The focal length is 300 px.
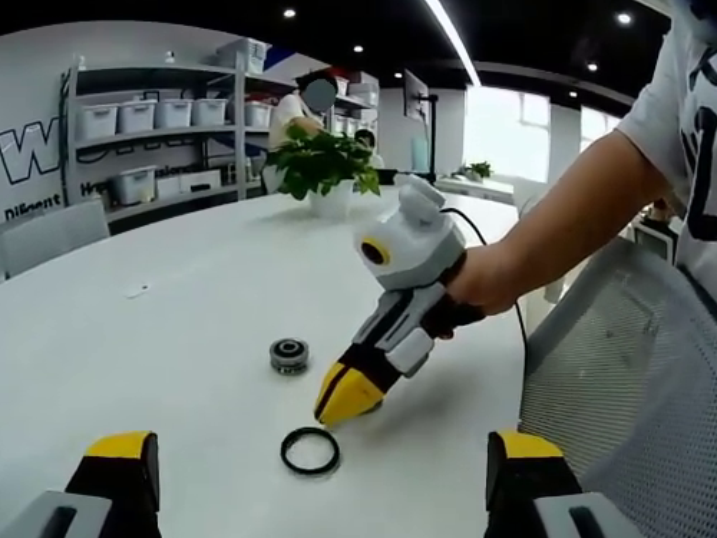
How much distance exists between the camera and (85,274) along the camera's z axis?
1.651 feet

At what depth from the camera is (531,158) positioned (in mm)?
4659

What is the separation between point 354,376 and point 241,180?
2.654m

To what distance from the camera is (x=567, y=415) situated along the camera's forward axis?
21.3cm

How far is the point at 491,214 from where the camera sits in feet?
3.993

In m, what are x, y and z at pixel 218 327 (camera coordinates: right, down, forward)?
(-0.179, 0.073, 0.355)

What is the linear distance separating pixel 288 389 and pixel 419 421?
0.125 meters

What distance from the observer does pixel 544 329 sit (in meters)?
0.350

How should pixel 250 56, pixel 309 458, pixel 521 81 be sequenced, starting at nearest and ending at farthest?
pixel 309 458
pixel 250 56
pixel 521 81

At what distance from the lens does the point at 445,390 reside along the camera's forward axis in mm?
274

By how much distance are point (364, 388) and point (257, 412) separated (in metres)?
0.107

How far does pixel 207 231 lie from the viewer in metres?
0.805

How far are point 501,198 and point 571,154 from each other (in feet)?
8.604

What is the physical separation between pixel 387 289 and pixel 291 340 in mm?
120

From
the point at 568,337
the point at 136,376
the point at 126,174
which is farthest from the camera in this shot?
the point at 126,174

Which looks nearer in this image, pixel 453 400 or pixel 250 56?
pixel 453 400

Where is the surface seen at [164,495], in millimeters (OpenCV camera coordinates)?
(-140, 162, 140)

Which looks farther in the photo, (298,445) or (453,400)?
(453,400)

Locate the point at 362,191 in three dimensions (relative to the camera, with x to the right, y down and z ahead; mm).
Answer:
(15, -283, 1086)

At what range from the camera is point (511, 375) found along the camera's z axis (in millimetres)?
296

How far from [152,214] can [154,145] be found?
0.643 meters

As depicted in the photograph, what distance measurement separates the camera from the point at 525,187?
4.810 metres
